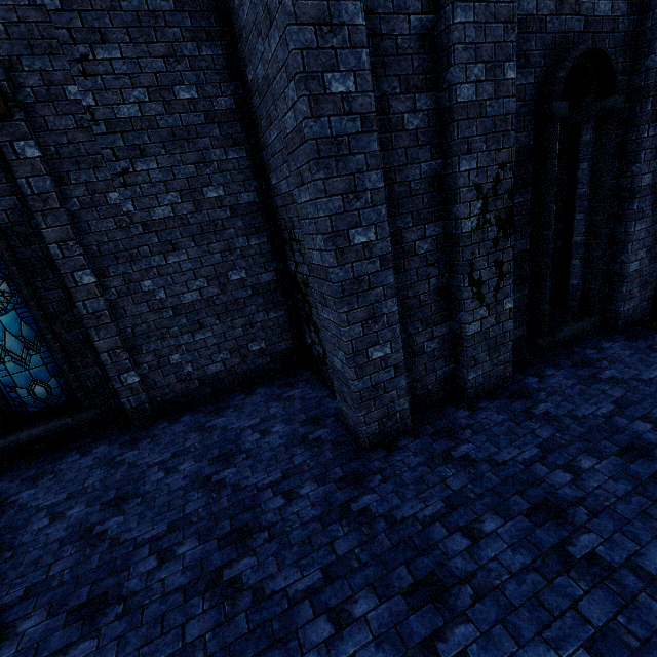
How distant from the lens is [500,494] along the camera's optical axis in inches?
144

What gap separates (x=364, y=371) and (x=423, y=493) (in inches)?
62.2

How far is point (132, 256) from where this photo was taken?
5770 millimetres

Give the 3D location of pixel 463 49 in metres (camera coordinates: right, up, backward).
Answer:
(1.51, 3.13, -3.68)

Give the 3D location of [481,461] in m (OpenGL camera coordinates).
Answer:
(1.93, -1.67, -4.13)

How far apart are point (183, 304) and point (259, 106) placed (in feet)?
12.0

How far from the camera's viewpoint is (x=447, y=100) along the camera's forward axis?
3.92 meters

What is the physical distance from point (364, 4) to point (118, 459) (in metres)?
7.17

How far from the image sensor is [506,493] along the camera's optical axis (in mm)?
3662

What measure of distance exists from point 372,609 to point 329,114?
4.64 m

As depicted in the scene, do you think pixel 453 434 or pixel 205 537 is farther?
pixel 453 434

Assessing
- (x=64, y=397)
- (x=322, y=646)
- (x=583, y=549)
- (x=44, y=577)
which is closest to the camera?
(x=322, y=646)

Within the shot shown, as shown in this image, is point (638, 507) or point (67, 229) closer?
point (638, 507)

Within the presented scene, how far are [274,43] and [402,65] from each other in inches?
57.5

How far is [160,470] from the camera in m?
5.09

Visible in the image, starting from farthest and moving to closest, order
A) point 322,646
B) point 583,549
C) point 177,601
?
point 177,601 > point 583,549 > point 322,646

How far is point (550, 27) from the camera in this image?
438cm

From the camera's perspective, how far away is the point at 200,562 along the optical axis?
140 inches

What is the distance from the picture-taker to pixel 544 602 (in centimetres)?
269

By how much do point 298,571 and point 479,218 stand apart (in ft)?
15.3

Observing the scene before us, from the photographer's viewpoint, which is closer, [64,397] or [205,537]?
[205,537]

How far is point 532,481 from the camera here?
3734 mm

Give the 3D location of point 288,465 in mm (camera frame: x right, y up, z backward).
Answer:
(-563, -1954, -4684)
